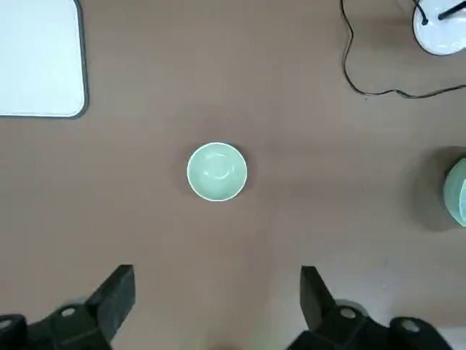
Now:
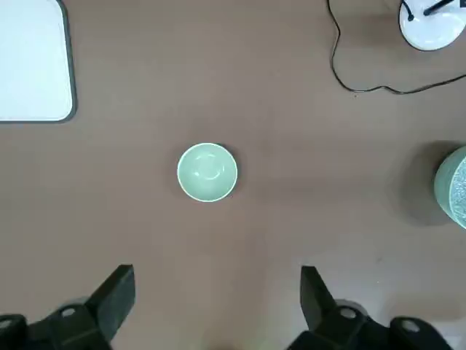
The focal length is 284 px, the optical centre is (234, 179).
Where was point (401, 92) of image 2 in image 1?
[413, 97]
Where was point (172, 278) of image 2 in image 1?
[179, 277]
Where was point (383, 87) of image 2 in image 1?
[394, 91]
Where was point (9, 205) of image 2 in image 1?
[19, 200]
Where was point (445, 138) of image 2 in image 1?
[455, 144]
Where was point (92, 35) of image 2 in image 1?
[105, 33]
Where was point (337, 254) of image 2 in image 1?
[343, 256]
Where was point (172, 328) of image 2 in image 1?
[177, 326]
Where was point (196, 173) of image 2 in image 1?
[206, 173]
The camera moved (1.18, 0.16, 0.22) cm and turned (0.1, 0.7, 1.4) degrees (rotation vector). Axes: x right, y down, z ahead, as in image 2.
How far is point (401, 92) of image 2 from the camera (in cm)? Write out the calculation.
Same point in image 1: (413, 97)
Lens distortion: small
Without the rotation = (413, 97) rotated by (-0.1, -0.7, -1.4) degrees = (406, 94)
Disparity in x = 406 - 401 = 5 px, too small to triangulate
Depth by eye ≈ 60.3 cm
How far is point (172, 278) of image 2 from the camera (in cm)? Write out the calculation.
Same point in image 1: (179, 277)
Lens distortion: small
Without the rotation = (179, 277) rotated by (-0.1, -0.7, -1.4) degrees = (178, 279)
Disparity in x = 178 - 172 = 6 px, too small to triangulate
Depth by eye ≈ 66.8 cm
